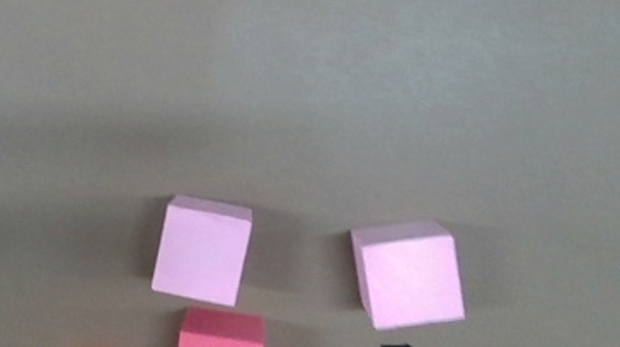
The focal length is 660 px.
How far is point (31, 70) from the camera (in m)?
0.524
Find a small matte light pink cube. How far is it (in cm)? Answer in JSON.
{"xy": [406, 262], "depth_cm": 45.4}
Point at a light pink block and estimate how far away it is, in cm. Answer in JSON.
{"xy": [205, 233], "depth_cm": 46.2}
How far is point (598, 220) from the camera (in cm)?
50.3
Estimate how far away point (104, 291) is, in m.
0.529
